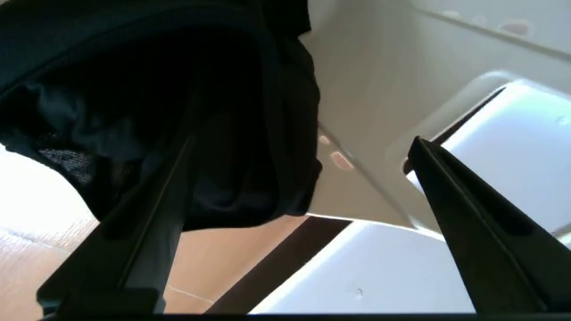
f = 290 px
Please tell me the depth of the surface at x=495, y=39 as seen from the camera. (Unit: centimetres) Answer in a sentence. In this image, the depth of the surface at x=495, y=39 is roughly 23.2 cm.
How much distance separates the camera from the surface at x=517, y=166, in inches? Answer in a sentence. The camera sees the surface at x=517, y=166 at a depth of 16.9 in.
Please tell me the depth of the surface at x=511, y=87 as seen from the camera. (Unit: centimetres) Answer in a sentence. The distance between the lens and the surface at x=511, y=87 is 21.6 cm.
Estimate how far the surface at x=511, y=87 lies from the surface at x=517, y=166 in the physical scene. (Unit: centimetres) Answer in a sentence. The actual distance between the surface at x=517, y=166 and the surface at x=511, y=87 is close to 28.5 cm.
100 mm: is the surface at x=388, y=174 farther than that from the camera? yes
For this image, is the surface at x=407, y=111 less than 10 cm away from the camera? no
